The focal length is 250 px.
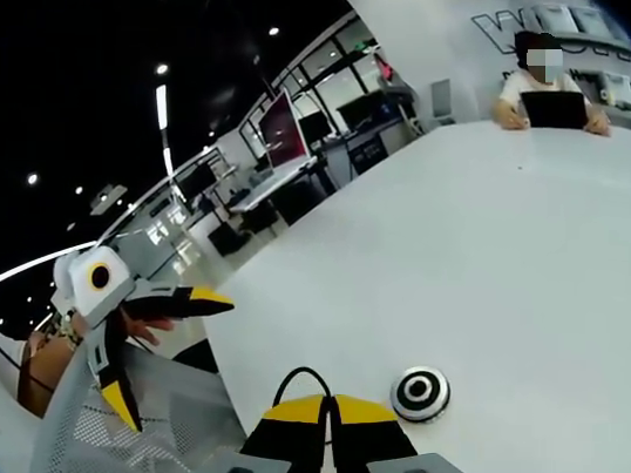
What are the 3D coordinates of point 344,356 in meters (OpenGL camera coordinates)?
(0.027, -0.115, -0.218)

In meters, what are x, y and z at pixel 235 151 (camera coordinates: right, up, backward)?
(-1.724, 1.856, -4.968)

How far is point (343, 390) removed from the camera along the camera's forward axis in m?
0.185

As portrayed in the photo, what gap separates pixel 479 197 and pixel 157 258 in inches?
207.51

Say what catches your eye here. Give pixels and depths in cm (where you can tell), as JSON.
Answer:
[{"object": "held ring", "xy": [303, 372]}, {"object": "wheel", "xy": [421, 394], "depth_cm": 13.1}]

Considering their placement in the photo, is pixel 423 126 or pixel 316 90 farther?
pixel 316 90

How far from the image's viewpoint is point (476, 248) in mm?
250

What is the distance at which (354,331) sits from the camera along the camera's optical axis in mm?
241

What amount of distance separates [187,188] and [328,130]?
2.104m

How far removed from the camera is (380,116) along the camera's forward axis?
2335 millimetres

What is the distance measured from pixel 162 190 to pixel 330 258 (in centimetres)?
518.4

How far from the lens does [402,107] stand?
2.148 m

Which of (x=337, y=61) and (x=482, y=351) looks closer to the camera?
(x=482, y=351)

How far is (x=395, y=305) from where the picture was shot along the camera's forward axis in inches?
9.57

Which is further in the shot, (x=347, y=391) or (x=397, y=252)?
(x=397, y=252)

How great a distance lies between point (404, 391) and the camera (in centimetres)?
13.9

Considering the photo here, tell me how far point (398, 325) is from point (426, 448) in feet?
0.407

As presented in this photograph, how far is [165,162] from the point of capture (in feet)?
13.739
